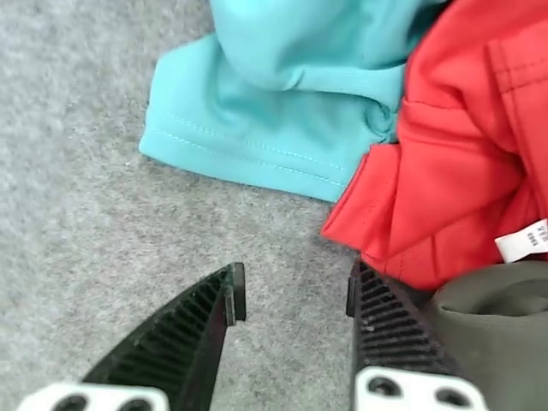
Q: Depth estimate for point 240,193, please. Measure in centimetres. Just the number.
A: 17.0
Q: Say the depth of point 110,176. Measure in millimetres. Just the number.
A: 168
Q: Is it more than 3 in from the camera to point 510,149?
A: Yes.
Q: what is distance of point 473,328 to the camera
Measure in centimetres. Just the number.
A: 12.7
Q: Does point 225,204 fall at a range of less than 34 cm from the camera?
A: Yes.
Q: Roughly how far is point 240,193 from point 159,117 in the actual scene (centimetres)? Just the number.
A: 4.7
